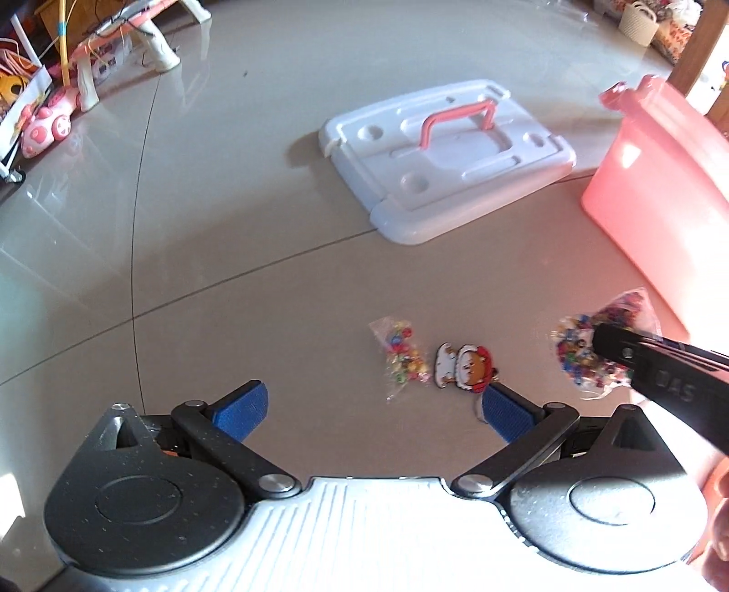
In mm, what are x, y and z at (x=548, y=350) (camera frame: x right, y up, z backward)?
(155, -41, -267)

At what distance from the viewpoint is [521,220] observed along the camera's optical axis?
1.039 ft

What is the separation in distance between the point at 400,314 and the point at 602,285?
21.6cm

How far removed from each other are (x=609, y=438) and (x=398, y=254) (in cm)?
24.8

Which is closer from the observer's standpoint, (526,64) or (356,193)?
(356,193)

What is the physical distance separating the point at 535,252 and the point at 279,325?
0.818 feet

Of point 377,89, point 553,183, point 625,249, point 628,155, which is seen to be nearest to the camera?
point 628,155

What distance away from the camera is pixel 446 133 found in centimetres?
34.7

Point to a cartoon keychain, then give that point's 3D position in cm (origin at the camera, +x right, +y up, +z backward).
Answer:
(464, 366), at (7.3, -5.0, -25.8)

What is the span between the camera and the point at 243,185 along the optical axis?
1.095 ft

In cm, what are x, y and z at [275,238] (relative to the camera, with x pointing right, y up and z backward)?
(-9.2, 6.2, -30.8)

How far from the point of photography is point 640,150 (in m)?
0.206

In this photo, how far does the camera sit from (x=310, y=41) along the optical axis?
1.533 feet

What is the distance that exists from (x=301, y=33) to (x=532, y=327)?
2.109 ft

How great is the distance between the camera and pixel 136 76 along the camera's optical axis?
479 mm

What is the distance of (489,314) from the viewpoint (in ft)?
0.918

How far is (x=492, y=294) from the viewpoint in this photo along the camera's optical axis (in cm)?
28.6

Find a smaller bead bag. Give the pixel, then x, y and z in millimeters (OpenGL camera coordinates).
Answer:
(401,358), at (23, -42, -261)

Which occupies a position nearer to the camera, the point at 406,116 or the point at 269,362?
the point at 269,362
